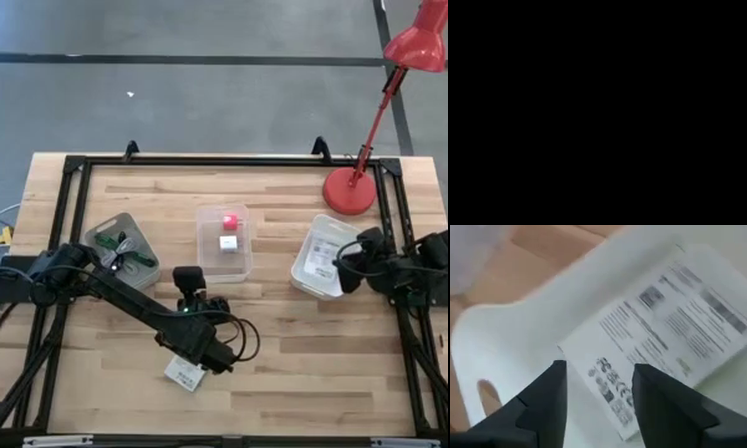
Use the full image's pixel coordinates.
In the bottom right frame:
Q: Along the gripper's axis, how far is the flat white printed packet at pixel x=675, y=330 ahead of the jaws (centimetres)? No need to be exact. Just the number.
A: 8
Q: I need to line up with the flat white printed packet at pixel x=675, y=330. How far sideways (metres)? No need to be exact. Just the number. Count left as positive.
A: -0.06
